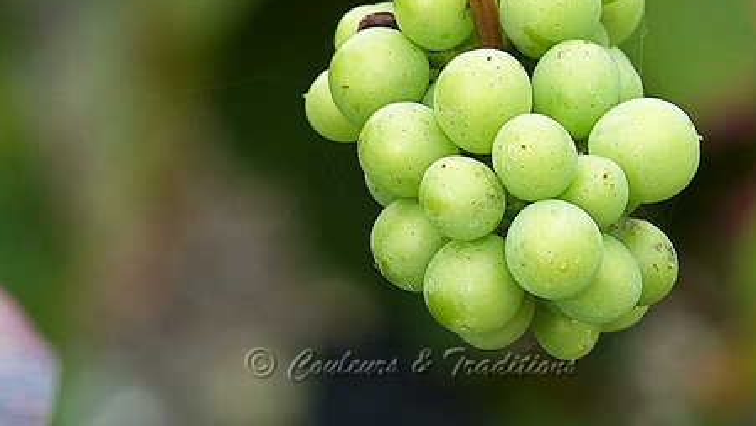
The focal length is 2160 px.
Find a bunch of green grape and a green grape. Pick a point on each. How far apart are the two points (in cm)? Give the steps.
Bunch of green grape: pixel (511, 125), depth: about 26.8 cm
Green grape: pixel (649, 147), depth: about 27.2 cm
Offset in the image plane: about 1.8 cm
Depth offset = 27.2 - 26.8 = 0.4 cm
Straight-line distance = sqrt(offset in the image plane^2 + depth offset^2) = sqrt(1.8^2 + 0.4^2) = 1.8 cm
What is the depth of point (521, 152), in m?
0.265
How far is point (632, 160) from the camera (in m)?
0.273
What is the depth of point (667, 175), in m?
0.273
